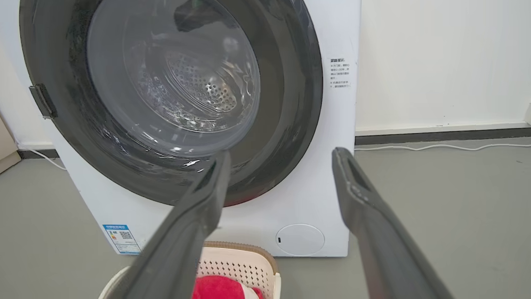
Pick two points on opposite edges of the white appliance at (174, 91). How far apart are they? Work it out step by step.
Actual span ≈ 57.6 cm
Opposite edges: (32, 91), (355, 91)
Apparent span = 355 - 32 = 323 px
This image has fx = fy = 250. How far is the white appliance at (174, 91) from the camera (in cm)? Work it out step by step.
Depth = focal length × actual span / apparent span = 250 × 57.6 / 323 = 44.6 cm
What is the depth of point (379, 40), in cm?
97.4
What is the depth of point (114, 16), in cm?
41.4
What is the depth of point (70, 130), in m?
0.489
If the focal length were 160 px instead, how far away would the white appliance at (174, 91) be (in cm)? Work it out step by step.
Depth = focal length × actual span / apparent span = 160 × 57.6 / 323 = 28.5 cm
